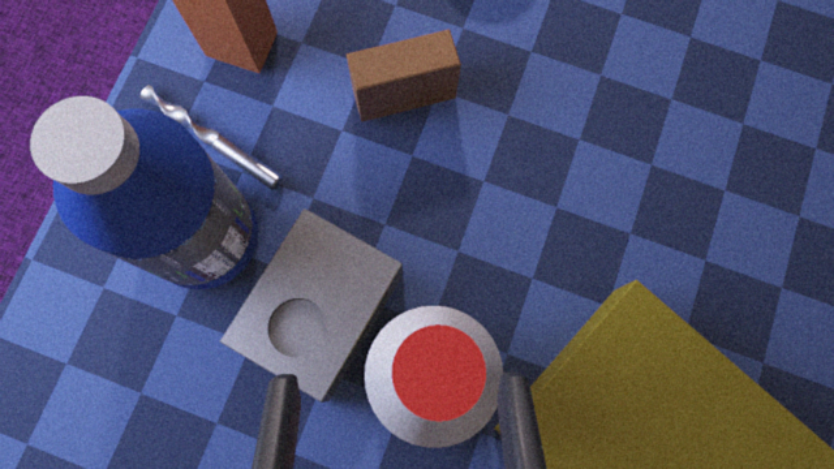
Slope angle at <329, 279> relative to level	0 deg
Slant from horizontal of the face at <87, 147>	0 deg
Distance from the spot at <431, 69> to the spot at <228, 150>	11 cm
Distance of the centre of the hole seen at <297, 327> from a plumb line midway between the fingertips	6 cm
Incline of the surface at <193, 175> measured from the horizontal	59 deg
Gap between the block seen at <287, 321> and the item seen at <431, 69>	6 cm
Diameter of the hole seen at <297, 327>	3 cm
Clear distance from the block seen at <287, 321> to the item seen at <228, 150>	3 cm
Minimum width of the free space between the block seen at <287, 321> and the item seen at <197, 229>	2 cm
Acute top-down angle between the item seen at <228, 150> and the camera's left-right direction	35 deg
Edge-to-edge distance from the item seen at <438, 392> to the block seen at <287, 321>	1 cm
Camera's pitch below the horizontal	77 deg
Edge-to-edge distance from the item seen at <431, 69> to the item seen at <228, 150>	5 cm
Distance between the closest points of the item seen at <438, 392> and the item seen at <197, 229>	8 cm
